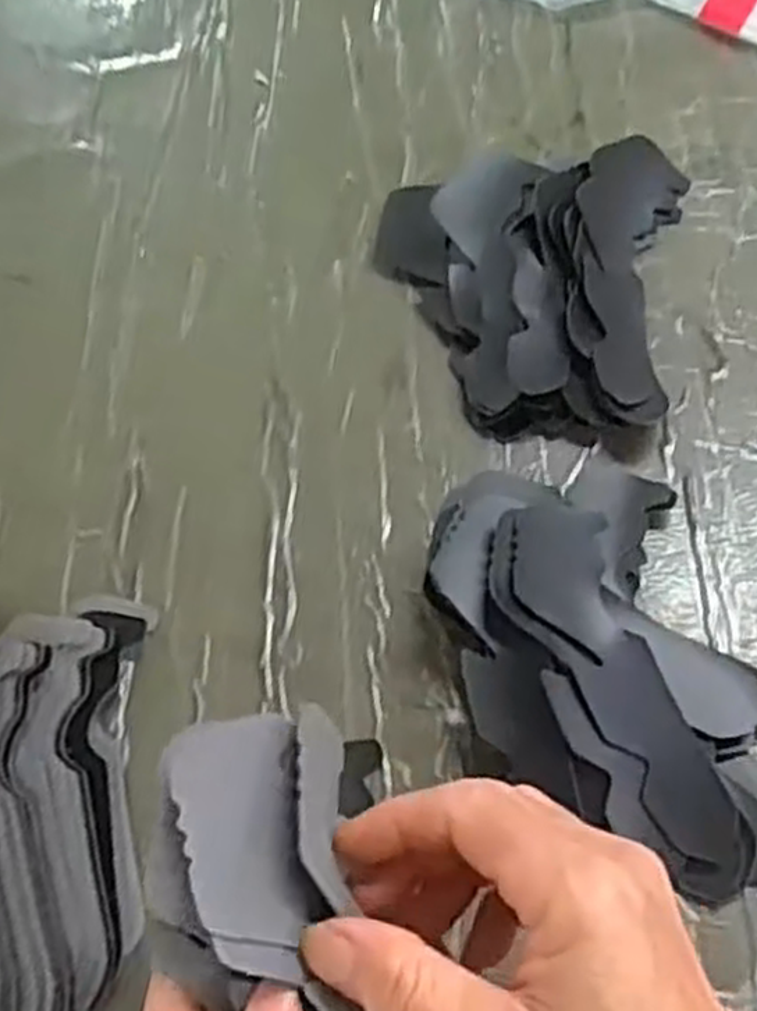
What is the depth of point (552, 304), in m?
0.480
